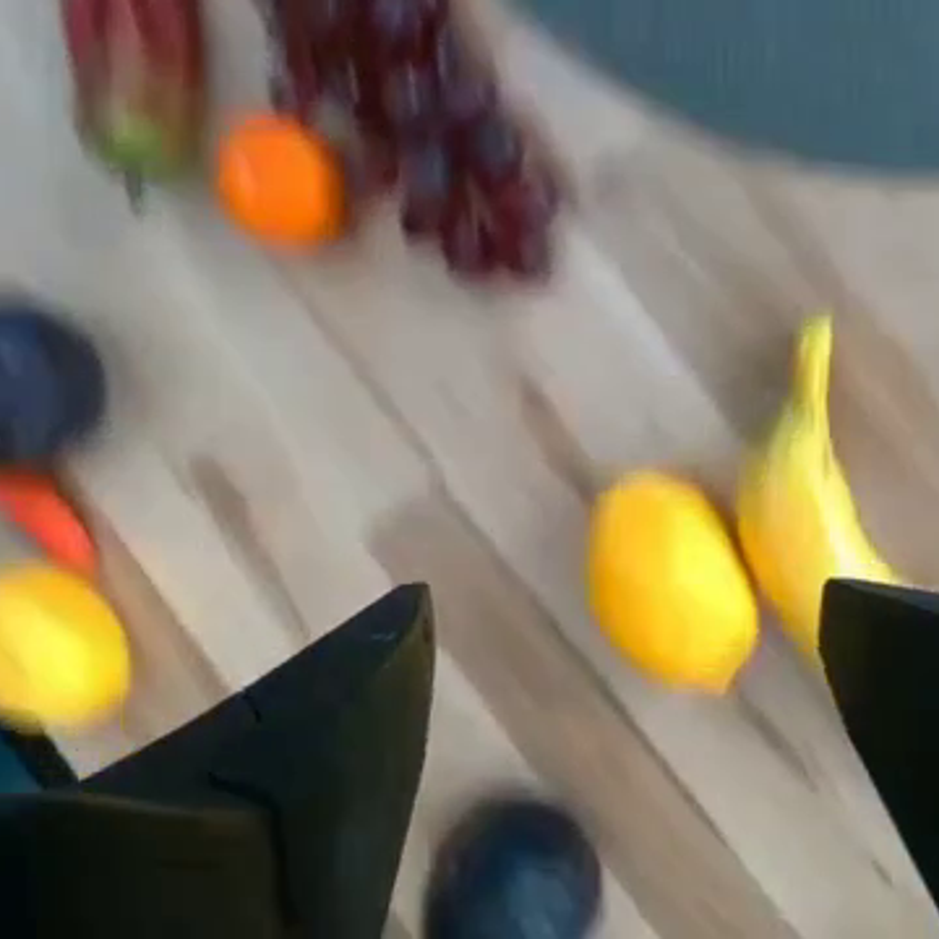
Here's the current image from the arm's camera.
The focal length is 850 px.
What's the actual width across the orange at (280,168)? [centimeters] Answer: about 4.0cm
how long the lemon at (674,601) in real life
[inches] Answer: about 2.6in
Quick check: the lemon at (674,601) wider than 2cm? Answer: yep
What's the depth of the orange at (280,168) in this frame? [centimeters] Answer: about 26.6cm
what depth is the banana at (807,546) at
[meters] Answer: about 0.240m
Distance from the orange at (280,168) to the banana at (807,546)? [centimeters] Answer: about 19.9cm
